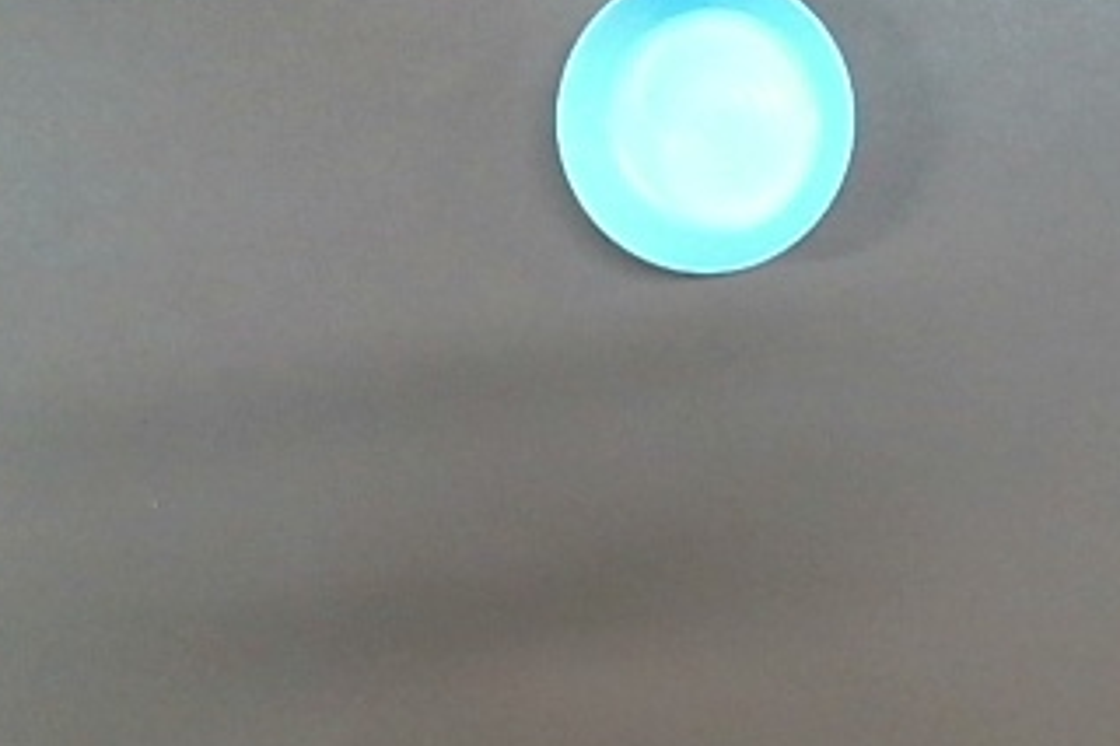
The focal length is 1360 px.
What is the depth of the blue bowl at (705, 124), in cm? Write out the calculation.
True size ~ 12.3 cm
Edges: (554, 120), (855, 120)
Size in pixels = 855 - 554 = 301 px
Distance = focal length * true size / size in pixels = 1360 * 12.3 / 301 = 55.6 cm
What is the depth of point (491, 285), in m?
0.60
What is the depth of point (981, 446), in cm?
60.0
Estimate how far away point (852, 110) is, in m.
0.55
